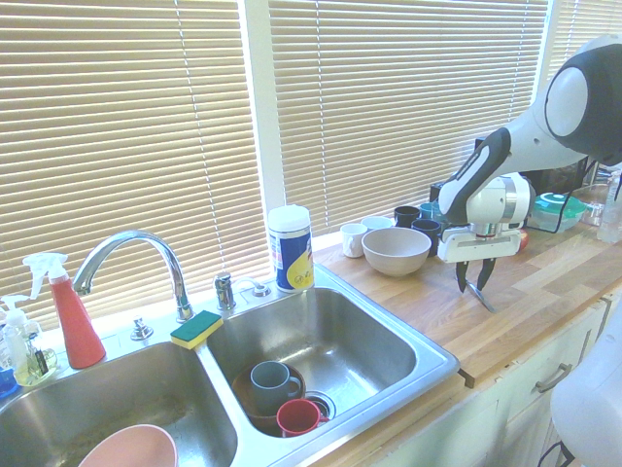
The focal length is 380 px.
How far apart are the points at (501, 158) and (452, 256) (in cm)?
34.1
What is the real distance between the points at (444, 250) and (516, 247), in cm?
18.7
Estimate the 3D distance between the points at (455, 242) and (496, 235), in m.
0.103
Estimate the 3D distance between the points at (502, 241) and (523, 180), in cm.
20.4
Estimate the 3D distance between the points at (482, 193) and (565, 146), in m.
0.213
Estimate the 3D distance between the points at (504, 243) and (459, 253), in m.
0.117
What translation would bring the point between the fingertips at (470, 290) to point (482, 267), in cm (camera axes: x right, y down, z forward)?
2.3, -6.1, -1.6
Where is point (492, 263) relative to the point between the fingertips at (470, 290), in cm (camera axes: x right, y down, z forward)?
3.7, -7.2, -3.6
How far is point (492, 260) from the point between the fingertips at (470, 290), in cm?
9.6
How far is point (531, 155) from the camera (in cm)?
57.2
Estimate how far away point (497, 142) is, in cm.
60.3
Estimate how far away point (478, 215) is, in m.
0.750
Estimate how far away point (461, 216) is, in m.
0.753
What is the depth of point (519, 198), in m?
0.731
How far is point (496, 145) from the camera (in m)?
0.604
